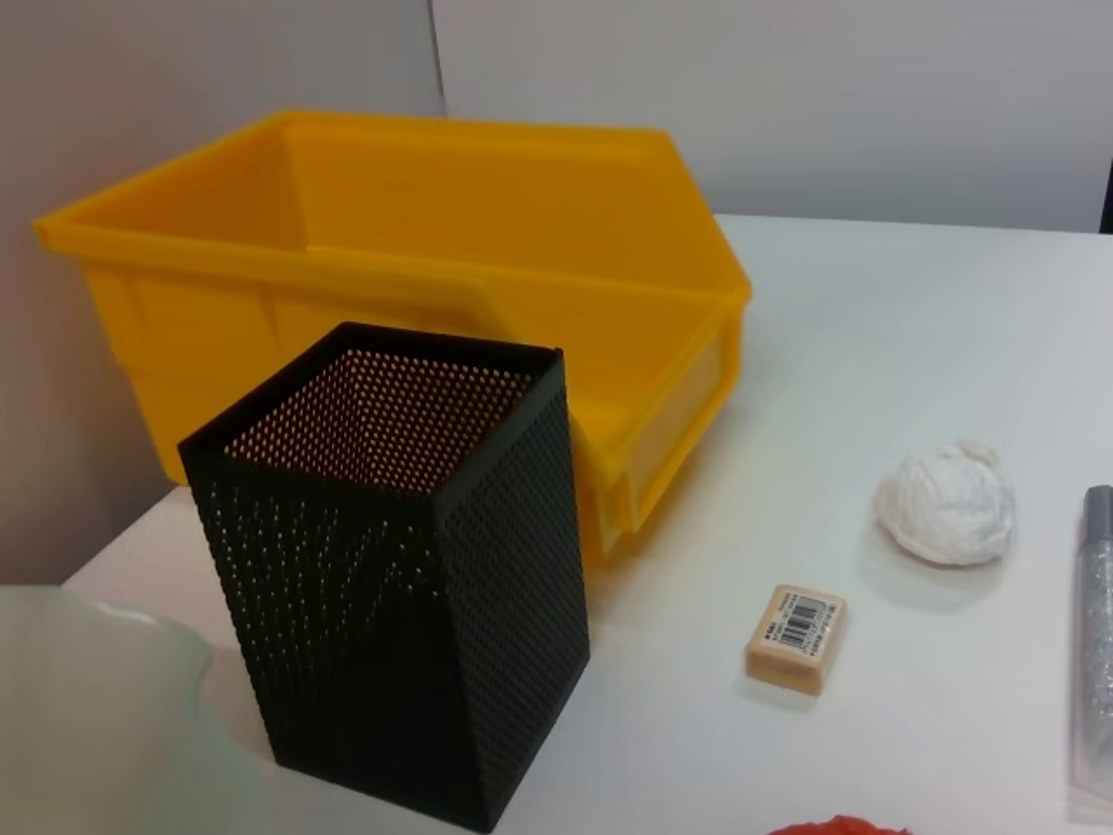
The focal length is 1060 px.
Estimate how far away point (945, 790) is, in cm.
28.0
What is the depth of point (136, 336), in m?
0.386
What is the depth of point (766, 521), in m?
0.385
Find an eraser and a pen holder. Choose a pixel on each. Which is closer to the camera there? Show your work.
Eraser: at (795, 637), depth ~ 31.5 cm
Pen holder: at (400, 573), depth ~ 24.0 cm
Comparison: 24.0 < 31.5
Closer to the camera: pen holder
